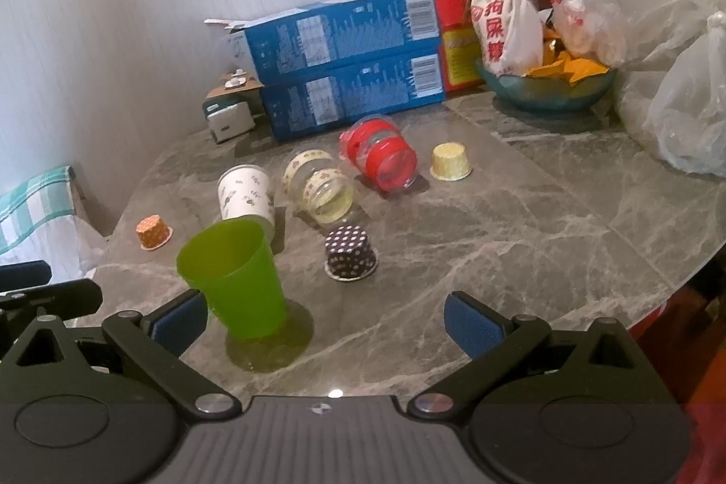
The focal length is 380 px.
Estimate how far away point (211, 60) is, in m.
0.750
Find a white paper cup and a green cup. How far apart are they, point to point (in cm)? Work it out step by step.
White paper cup: pixel (245, 192), depth: about 37.9 cm
Green cup: pixel (251, 305), depth: about 26.3 cm
Offset in the image plane: about 9.1 cm
Depth offset = 37.9 - 26.3 = 11.6 cm
Total distance = sqrt(offset in the image plane^2 + depth offset^2) = sqrt(9.1^2 + 11.6^2) = 14.7 cm
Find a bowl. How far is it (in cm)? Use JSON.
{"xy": [535, 95], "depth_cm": 43.8}
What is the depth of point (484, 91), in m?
0.608
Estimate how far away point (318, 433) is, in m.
0.050
